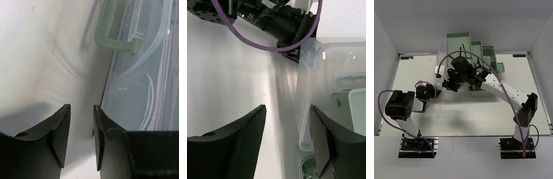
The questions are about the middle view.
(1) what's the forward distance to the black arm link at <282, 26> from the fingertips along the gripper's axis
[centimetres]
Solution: 18.3 cm
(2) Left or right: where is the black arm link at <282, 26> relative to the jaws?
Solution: Left
